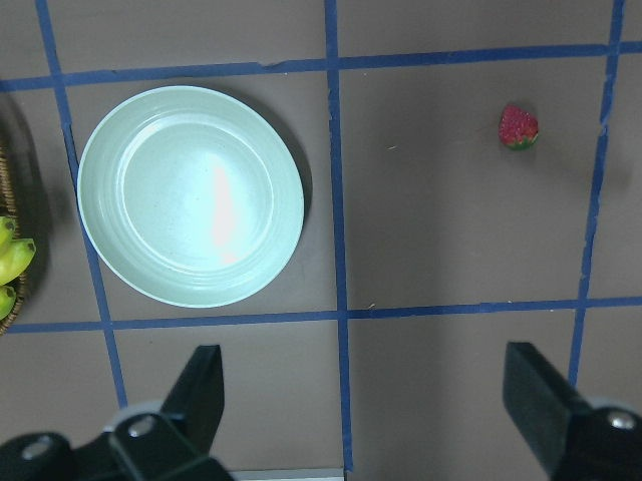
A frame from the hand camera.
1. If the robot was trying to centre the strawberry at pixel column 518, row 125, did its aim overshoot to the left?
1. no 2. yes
2
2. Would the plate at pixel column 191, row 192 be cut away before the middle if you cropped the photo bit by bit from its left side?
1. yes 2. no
1
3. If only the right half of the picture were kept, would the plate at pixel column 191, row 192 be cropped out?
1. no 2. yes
2
